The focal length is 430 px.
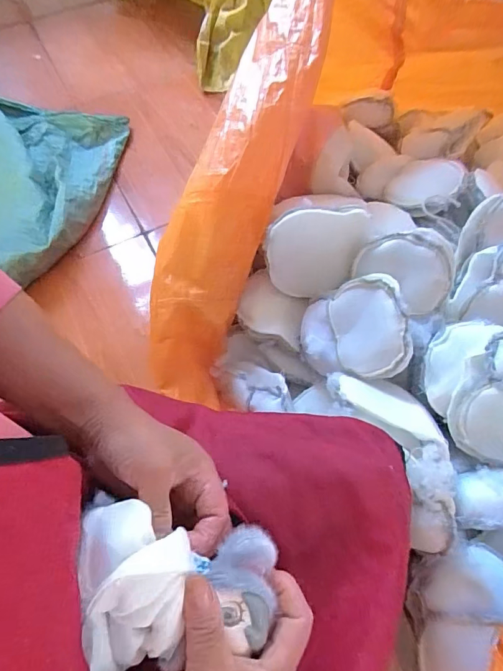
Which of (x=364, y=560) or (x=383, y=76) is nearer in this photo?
(x=364, y=560)

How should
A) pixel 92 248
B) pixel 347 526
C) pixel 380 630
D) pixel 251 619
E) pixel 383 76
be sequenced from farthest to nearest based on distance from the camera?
pixel 92 248, pixel 383 76, pixel 347 526, pixel 380 630, pixel 251 619

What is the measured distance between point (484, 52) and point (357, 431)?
2.466 feet

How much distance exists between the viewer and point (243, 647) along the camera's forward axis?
0.889 ft

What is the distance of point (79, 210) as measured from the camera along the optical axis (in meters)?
1.06

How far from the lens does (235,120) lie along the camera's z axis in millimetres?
627

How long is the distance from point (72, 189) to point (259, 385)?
2.567 feet

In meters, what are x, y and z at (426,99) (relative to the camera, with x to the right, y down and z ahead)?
(0.383, -0.516, 0.949)

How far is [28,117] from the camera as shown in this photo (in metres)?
1.23

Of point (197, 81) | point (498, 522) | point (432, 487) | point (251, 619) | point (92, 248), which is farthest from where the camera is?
point (197, 81)

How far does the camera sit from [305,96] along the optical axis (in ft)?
2.16

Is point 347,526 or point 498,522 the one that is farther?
point 498,522

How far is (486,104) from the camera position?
919 millimetres

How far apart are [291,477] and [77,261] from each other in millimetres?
852

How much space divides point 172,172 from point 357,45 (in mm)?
606

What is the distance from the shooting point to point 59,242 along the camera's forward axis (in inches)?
40.39

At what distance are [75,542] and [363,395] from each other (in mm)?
446

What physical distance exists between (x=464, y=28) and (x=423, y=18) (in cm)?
7.5

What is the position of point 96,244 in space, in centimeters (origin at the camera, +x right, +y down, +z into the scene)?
(-38.5, -22.6, 107.6)

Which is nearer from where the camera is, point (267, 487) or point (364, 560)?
point (364, 560)

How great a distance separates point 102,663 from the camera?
0.26 m

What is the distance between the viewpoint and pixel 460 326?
1.916ft

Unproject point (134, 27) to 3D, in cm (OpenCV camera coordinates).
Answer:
(-40.4, -106.8, 150.6)
